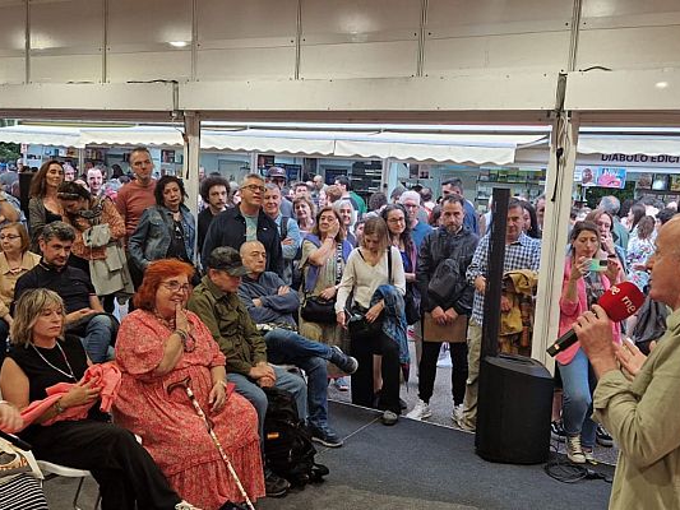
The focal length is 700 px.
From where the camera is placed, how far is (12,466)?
7.72ft

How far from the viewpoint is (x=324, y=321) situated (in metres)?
4.51

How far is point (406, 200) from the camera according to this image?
521 centimetres

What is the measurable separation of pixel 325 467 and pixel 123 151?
11.6ft

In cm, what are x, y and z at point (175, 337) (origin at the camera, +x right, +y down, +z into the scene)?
(-73, 36, 309)

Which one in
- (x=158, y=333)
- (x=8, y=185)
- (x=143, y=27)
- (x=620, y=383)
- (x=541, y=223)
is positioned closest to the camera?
(x=620, y=383)

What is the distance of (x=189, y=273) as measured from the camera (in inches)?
128

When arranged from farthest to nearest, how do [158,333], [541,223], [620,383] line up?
[541,223], [158,333], [620,383]

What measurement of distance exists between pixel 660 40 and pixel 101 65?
401 centimetres

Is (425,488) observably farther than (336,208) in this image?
No

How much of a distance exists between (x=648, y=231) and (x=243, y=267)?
9.89ft

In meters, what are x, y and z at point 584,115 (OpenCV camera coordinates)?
(1.35, -0.77, 3.87)

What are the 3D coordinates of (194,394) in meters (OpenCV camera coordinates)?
(-0.66, 0.63, 3.16)

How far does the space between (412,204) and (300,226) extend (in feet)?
3.13

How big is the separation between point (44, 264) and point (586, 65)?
3.24m

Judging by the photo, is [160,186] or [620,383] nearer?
[620,383]

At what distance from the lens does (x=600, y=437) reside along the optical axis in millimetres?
4387

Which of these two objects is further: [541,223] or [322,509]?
[541,223]

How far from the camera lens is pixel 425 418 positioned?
4.62 meters

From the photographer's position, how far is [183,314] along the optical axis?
325 centimetres

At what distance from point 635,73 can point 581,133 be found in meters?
0.47

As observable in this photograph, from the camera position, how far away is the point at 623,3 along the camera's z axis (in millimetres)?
3768

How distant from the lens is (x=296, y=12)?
4.73 m
